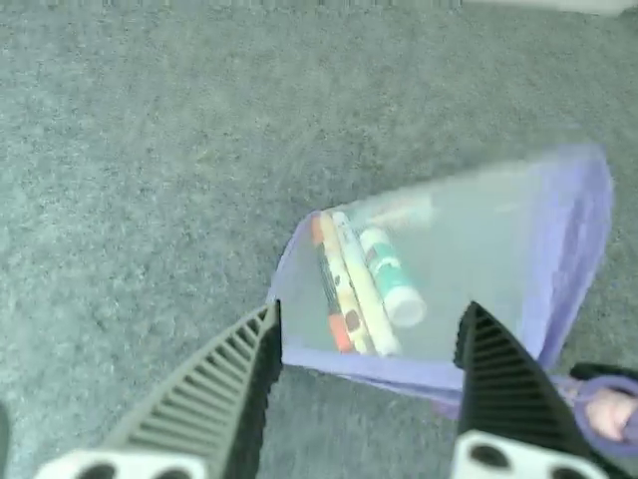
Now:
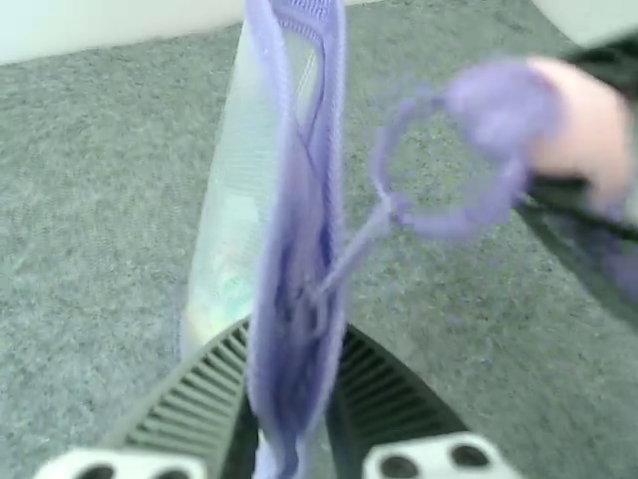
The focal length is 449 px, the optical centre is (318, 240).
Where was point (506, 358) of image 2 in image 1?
hidden
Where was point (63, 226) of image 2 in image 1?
[238, 135]
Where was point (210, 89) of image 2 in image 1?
[380, 52]
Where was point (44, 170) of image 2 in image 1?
[235, 82]
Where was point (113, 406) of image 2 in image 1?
[241, 284]
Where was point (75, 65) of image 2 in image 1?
out of view
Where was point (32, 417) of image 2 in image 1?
[187, 270]
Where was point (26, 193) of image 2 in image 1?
[218, 97]
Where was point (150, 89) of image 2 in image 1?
[331, 35]
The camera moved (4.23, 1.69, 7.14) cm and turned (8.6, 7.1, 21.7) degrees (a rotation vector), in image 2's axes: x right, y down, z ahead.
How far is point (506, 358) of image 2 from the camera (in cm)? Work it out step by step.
Same point in image 1: hidden, so can't triangulate
Estimated depth ~ 31.9 cm
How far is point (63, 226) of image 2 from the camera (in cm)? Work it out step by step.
Same point in image 1: (238, 135)
Lens distortion: small
Without the rotation = (238, 135) rotated by (-8.6, -7.1, -21.7) degrees = (161, 248)
Parallax in x = 161 - 63 = 98 px
Pixels from centre = 161 - 318 = -157 px
Depth = (focal length * move right - pixels from centre * move ahead) / parallax = (449 * 4.23 - (-157) * 7.14) / 98 = (1899.27 - (-1120.98)) / 98 = 3020.25 / 98 = 30.8 cm
